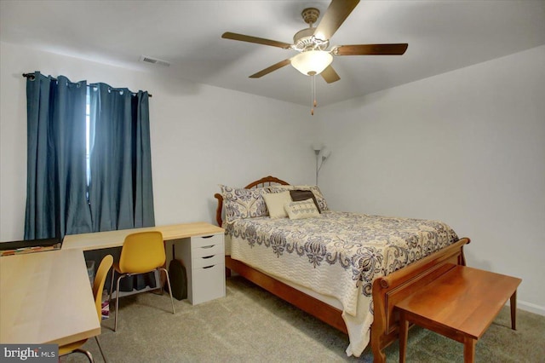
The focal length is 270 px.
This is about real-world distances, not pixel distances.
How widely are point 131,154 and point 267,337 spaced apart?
2.28m

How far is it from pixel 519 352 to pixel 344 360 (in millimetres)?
1303

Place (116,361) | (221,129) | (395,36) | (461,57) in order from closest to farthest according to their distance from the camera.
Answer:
(116,361) → (395,36) → (461,57) → (221,129)

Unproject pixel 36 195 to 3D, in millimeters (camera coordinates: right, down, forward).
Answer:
(-2140, 127, 2449)

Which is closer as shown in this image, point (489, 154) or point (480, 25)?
point (480, 25)

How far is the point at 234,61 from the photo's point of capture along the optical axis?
9.27 feet

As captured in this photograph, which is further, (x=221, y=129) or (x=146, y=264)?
(x=221, y=129)

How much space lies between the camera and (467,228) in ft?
10.0

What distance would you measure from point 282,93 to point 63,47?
2545 mm

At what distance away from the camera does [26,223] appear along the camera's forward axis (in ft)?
7.91

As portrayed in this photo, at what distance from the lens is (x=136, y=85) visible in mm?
3051

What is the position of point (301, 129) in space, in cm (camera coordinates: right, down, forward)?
(49, -88, 463)

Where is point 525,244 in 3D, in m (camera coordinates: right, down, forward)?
(2.49, 0.62, 2.66)

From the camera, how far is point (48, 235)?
254cm

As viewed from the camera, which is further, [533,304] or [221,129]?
[221,129]

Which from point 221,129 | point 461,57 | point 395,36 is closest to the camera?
point 395,36

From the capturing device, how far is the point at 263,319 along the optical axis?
245 cm

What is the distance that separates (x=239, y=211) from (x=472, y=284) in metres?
2.30

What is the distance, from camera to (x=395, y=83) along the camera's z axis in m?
3.49

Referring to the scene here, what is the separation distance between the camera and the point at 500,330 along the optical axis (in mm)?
2268

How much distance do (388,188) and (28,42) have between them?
13.9ft

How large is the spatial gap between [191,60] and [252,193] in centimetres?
166

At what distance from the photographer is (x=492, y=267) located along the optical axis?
2875 mm
